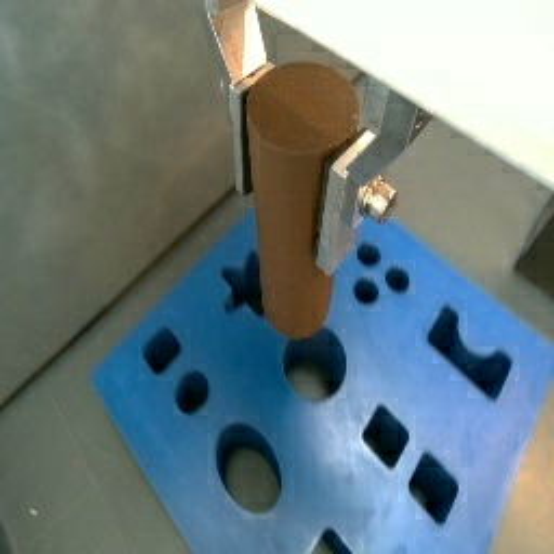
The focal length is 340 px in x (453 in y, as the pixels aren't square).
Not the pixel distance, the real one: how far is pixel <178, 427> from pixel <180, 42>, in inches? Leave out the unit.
10.6
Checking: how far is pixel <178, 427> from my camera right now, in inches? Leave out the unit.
8.4
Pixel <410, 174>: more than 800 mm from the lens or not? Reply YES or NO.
NO
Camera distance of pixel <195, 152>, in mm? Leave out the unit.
348
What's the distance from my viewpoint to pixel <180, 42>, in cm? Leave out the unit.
32.5
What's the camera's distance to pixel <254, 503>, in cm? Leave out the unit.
24.0
